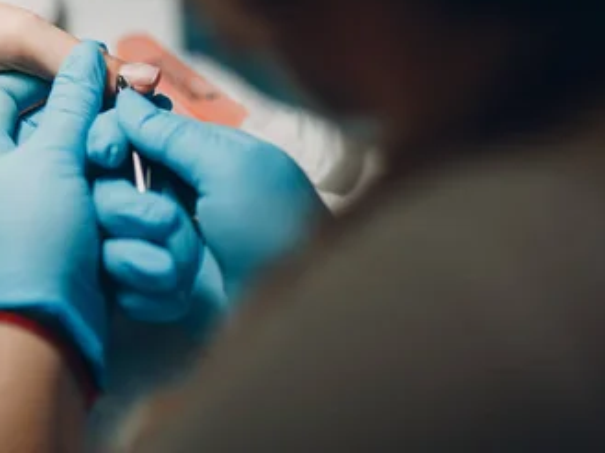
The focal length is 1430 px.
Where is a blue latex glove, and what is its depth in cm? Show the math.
Pixel: (32, 201)
Endpoints: (21, 76), (98, 382)
Size in the image = √((98 - 21)² + (382 - 76)²) = 316 px
Physical size ≈ 15.5 cm
Depth = focal length · physical size / size in the image = 1430 · 15.5 / 316 = 70.1 cm
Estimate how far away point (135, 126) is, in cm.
71.5
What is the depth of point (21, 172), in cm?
70.8
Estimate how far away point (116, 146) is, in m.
0.715
